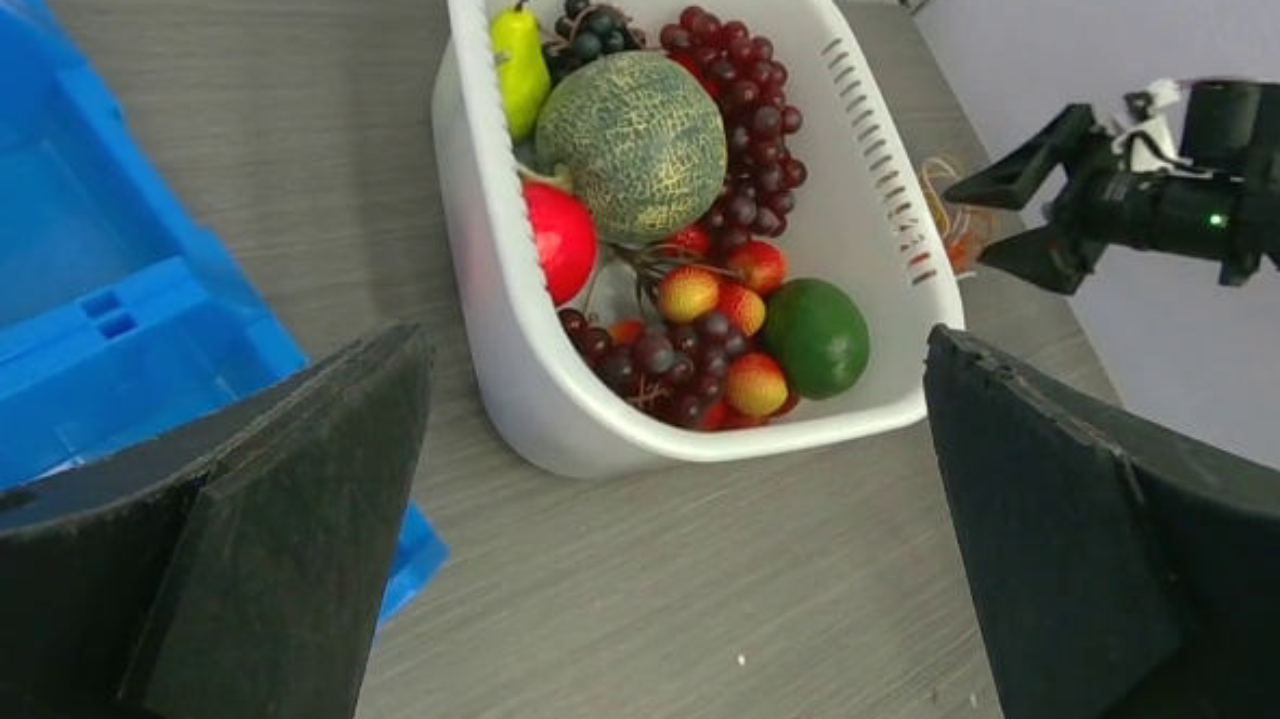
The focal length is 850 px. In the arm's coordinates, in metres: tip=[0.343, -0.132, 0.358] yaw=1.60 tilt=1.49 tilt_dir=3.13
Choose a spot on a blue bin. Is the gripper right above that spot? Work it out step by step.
Blue bin: at (137, 330)
Where the gripper would land: (325, 639)
Offset right in the image ≈ -0.105 m
Offset up in the image ≈ 0.080 m
Image right, in the arm's axes = (cos(yaw), sin(yaw)) = (cos(1.60), sin(1.60)) = (-0.029, 1.000)
Image up, in the arm's axes = (-sin(yaw), cos(yaw)) = (-1.000, -0.029)
Move = offset right × image right + offset up × image up = -0.105 × (-0.029, 1.000) + 0.080 × (-1.000, -0.029) = (-0.077, -0.107) m
New position = tip + move = (0.343, -0.132) + (-0.077, -0.107) = (0.266, -0.239) m
Length of the move = √((-0.077)² + (-0.107)²) = 0.132 m
Lined up (within 0.02 m)? 0.132 ≥ 0.02, so no
